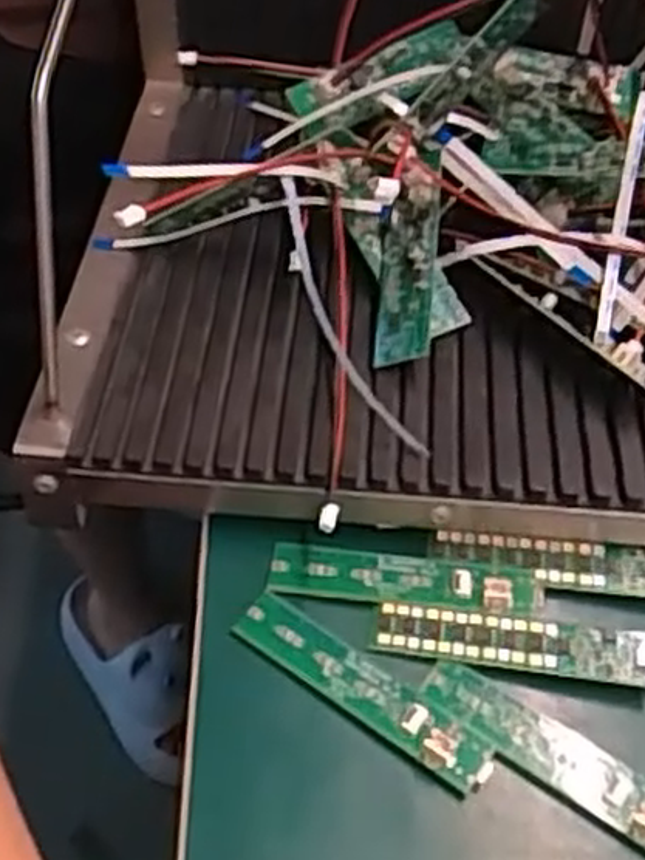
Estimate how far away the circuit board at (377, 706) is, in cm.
33.0
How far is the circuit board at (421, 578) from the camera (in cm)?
35.2
